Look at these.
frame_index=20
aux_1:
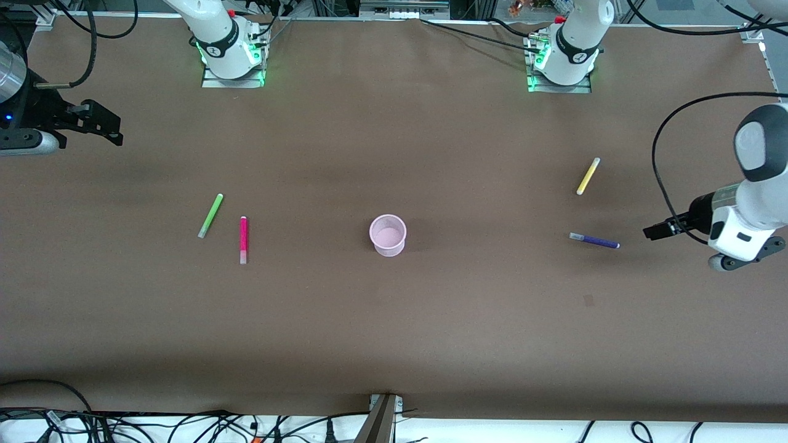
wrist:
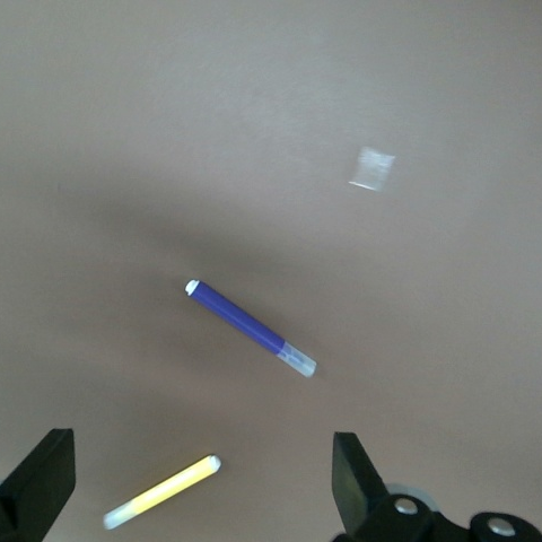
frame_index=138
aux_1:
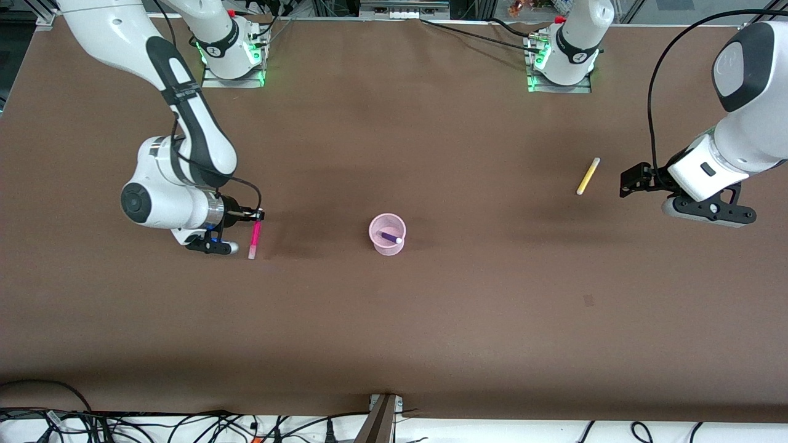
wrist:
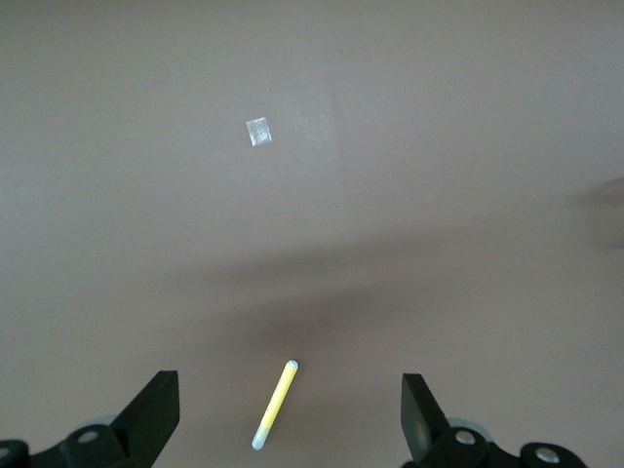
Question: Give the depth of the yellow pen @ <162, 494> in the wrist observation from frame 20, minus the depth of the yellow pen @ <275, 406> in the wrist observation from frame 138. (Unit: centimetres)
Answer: -7.9 cm

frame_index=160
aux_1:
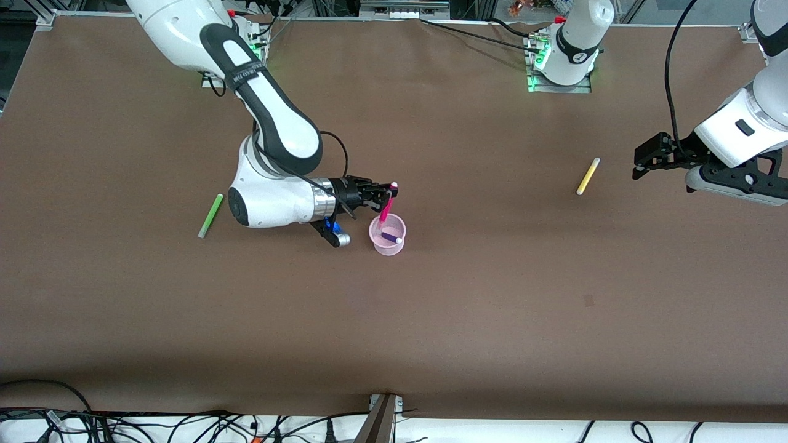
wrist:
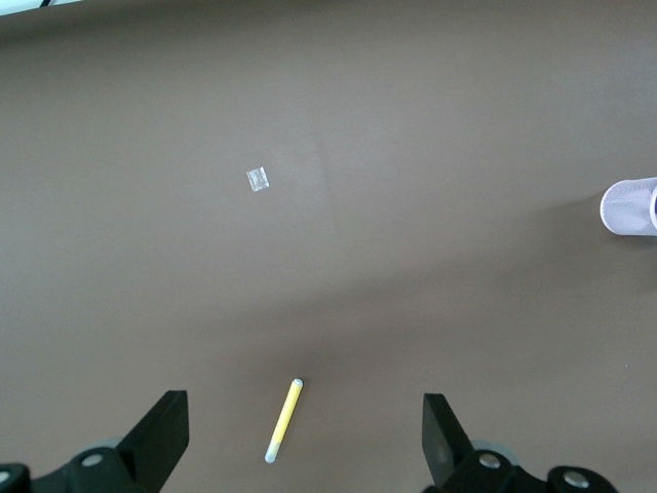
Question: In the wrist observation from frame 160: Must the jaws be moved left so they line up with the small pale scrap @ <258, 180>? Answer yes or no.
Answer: yes

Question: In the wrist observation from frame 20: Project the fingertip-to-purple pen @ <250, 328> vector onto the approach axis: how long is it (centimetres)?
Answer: 21.3 cm

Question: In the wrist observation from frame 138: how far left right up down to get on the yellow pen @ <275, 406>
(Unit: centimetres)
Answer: left 4.3 cm; down 18.8 cm

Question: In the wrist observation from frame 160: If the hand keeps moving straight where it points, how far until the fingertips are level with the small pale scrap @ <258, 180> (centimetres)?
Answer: 40.7 cm

